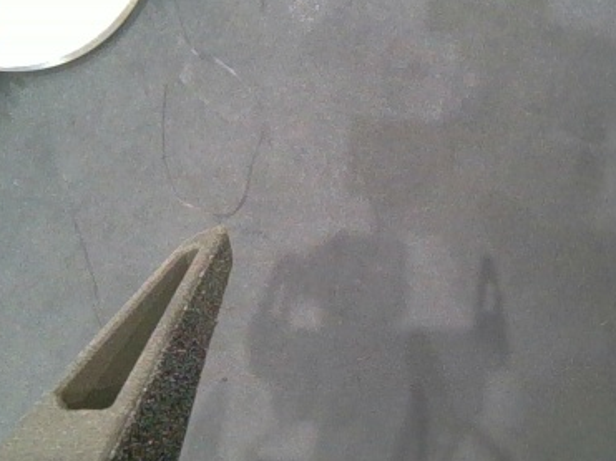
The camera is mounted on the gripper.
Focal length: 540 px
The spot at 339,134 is 0.0 cm above the table.
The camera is 27.4 cm above the table.
